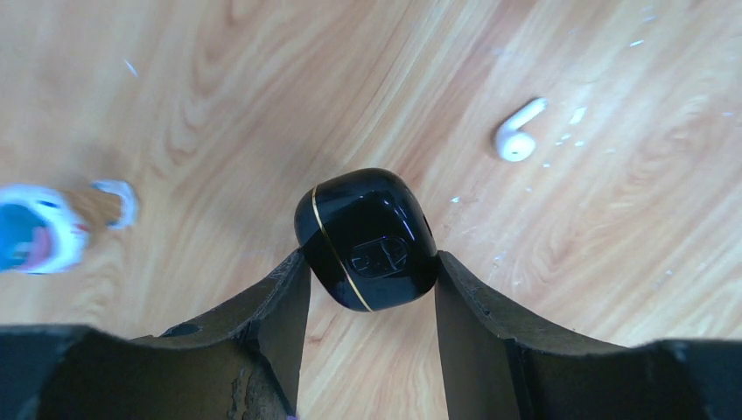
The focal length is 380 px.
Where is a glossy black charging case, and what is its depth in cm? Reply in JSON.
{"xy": [364, 235], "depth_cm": 12.3}
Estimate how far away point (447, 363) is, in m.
0.122
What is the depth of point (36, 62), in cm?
18.8
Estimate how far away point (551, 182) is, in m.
0.190
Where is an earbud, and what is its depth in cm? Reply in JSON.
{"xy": [514, 142], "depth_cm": 17.4}
